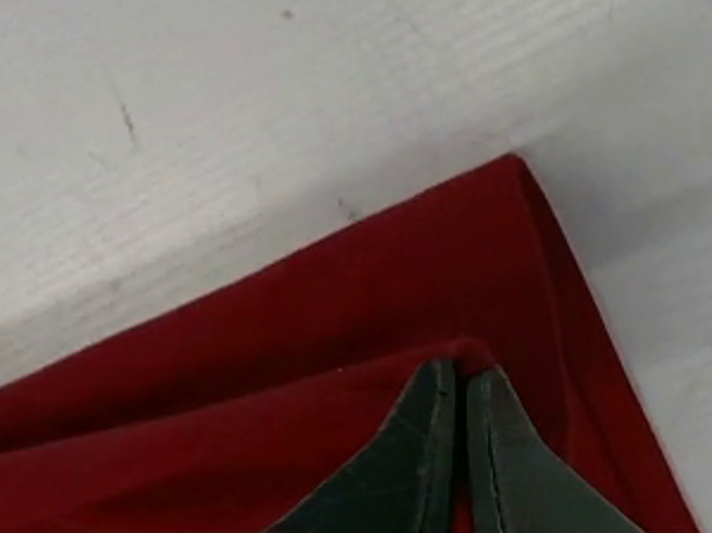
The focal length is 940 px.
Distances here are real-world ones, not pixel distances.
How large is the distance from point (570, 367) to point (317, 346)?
0.058 meters

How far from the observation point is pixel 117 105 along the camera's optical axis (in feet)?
0.778

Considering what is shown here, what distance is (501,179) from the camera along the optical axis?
0.200 metres

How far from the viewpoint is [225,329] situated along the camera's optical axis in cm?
21.9

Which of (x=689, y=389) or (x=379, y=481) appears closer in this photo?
(x=379, y=481)

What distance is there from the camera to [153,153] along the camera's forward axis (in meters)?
0.237

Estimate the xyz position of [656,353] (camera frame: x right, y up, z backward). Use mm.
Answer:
(71, -20, -214)

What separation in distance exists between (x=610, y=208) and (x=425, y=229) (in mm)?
45

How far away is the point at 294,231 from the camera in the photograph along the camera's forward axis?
0.231m

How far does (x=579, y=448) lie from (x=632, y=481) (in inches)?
0.63

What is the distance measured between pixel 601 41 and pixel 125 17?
11.3 cm

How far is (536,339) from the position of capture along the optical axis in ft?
0.631

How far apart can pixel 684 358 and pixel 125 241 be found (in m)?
0.141

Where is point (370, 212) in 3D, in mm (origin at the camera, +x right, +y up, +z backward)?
(4, 13, -225)

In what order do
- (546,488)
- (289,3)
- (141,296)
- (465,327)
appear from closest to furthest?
(546,488), (465,327), (289,3), (141,296)

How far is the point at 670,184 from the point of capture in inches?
8.09

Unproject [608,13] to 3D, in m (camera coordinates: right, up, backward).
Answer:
(0.056, 0.056, -0.202)

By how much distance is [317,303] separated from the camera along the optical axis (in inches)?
8.18

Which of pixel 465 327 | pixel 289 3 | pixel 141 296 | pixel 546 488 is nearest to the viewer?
pixel 546 488

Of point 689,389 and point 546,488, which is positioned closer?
point 546,488

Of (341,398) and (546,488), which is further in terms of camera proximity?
(341,398)

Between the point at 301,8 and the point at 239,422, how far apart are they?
95mm

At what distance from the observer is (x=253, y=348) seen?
215 millimetres
